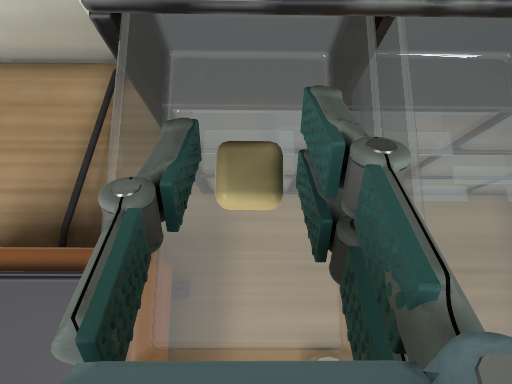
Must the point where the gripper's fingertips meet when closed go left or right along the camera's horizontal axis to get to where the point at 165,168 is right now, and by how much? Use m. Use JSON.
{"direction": "left", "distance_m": 0.025}

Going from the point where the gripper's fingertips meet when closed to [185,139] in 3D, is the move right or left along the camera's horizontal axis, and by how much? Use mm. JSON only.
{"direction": "left", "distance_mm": 22}

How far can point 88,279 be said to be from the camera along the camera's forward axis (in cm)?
7.1

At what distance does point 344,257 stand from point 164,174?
0.058 meters

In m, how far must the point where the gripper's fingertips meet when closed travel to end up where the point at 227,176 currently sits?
0.024

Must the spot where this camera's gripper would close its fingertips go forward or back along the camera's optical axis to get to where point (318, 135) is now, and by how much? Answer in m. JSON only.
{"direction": "back", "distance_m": 0.022}

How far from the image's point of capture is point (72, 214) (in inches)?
14.53

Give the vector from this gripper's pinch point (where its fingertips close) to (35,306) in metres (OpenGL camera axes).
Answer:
(-0.170, -0.101, -0.149)

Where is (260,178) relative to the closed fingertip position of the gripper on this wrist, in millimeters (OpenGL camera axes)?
(4, -5, -22)

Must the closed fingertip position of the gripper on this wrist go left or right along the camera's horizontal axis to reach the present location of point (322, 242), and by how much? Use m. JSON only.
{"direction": "right", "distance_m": 0.023}

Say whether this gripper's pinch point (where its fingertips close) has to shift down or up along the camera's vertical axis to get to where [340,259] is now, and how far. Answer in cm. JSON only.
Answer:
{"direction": "down", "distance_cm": 3.1}

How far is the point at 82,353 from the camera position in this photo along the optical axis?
6.2cm

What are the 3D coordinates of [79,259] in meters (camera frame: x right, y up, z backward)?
(-0.145, -0.055, -0.293)

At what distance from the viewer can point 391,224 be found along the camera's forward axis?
0.066 metres

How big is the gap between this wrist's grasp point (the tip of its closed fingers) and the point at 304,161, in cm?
2.3

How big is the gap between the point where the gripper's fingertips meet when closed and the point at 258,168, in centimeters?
2.3

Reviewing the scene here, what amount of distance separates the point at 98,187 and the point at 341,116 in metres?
0.362

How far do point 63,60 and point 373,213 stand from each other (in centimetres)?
47.8

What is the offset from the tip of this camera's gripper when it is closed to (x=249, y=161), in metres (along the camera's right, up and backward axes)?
(-0.001, 0.002, -0.023)

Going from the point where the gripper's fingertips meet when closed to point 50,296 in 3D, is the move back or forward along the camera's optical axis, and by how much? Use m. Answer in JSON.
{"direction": "forward", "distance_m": 0.150}
